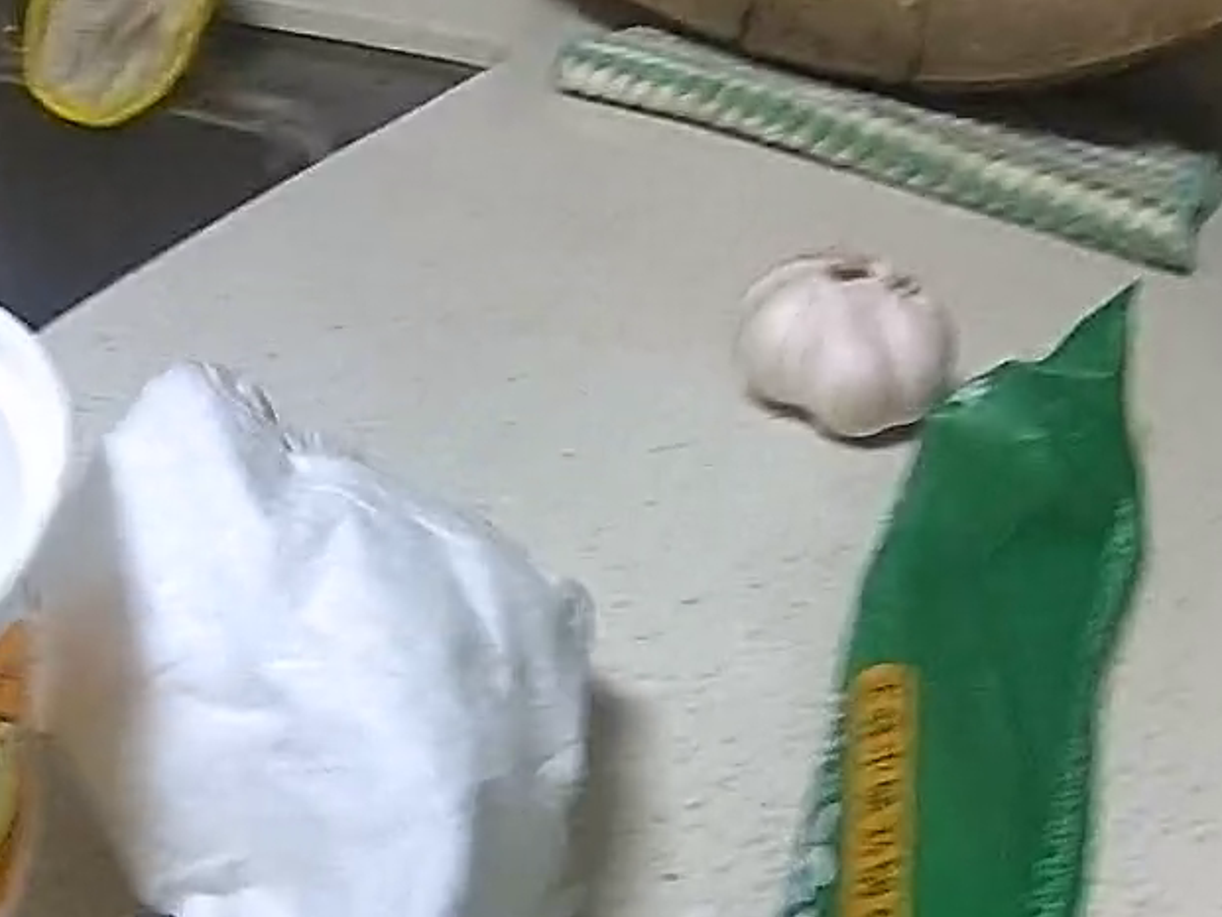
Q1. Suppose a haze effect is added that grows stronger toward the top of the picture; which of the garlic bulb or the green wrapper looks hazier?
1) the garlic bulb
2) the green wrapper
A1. 1

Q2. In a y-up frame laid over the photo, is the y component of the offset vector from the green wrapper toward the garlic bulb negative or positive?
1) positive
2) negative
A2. 1

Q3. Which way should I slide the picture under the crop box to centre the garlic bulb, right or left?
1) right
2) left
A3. 2

